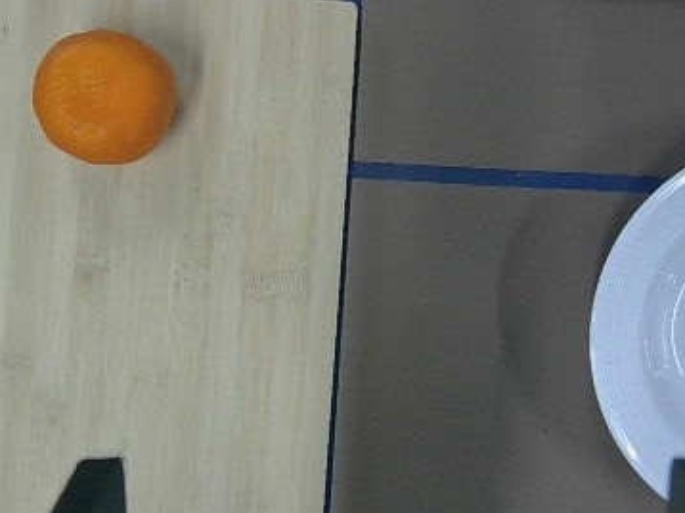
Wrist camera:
### Depth to pixel 171,500, please. Answer in centimeters.
52.0cm

### From the camera, how far is pixel 485,320? Answer in centimeters.
53.3cm

### Quick one: depth of pixel 657,245? Answer in centimeters.
50.2cm

### Tell me how far into the scene pixel 550,100 sits, measured from the camera. Answer in centimeters.
52.1cm

### Is pixel 641,240 at less than 30cm from the camera? (yes/no)
no

### How far off is pixel 85,173 from whoever took this picture? Answer in centimeters.
50.1cm

### Let me know the depth of pixel 475,113. Answer in centimeters.
52.0cm

### In three-dimensional space, how far apart are pixel 171,500 and pixel 550,100? Answer in centimeters.
32.0cm

